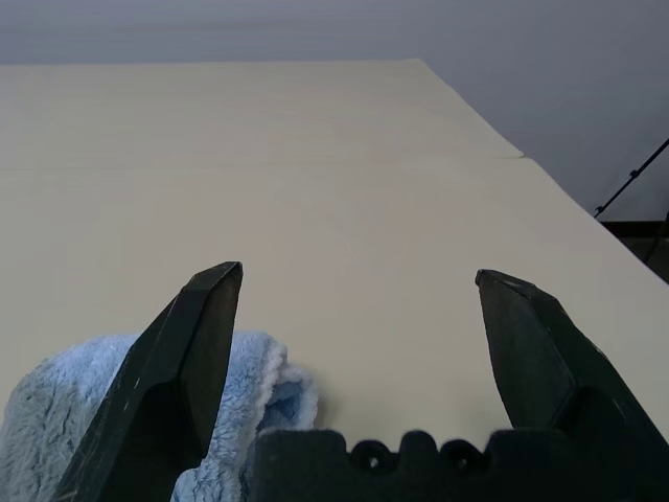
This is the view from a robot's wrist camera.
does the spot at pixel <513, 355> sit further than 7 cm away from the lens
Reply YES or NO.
YES.
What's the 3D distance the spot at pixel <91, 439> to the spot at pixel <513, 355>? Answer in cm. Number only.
9.0
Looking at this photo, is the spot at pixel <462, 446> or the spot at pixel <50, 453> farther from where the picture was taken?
spot at pixel <50, 453>
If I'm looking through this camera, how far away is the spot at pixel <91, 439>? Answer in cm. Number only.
6.5
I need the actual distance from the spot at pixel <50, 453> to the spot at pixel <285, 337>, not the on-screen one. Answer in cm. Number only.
11.6
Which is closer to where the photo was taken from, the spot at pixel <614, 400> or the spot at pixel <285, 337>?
spot at pixel <614, 400>
